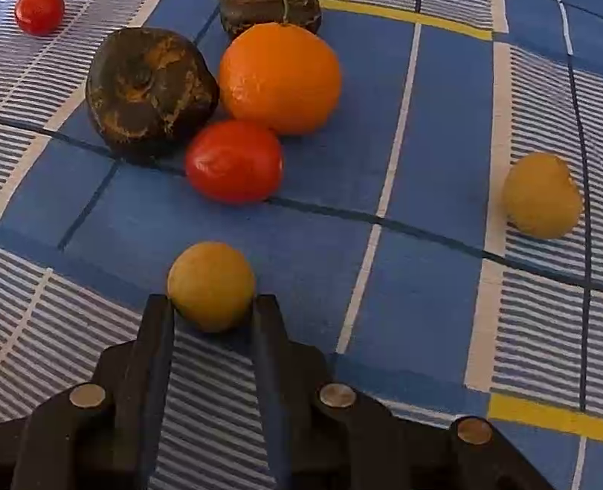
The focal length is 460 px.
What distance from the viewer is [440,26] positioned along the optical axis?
0.611ft

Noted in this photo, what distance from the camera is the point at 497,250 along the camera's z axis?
140 millimetres

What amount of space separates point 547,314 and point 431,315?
0.040m

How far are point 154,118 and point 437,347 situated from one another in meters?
0.114

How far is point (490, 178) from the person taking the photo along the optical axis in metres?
0.152

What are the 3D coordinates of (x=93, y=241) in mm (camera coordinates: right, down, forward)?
(-69, 0, 142)

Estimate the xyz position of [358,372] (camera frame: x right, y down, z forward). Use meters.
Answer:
(0.016, 0.035, 0.123)

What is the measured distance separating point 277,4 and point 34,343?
6.14 inches

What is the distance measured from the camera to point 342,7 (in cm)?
19.3

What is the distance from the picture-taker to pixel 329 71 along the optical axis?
0.460ft

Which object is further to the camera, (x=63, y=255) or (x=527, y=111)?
(x=527, y=111)

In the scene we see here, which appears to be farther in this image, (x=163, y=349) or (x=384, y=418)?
(x=163, y=349)

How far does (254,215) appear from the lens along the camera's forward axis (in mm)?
147

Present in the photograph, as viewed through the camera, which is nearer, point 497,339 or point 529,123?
point 497,339

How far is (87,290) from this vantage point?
13.4cm

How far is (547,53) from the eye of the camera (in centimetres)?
17.8

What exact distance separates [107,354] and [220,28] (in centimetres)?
15.9
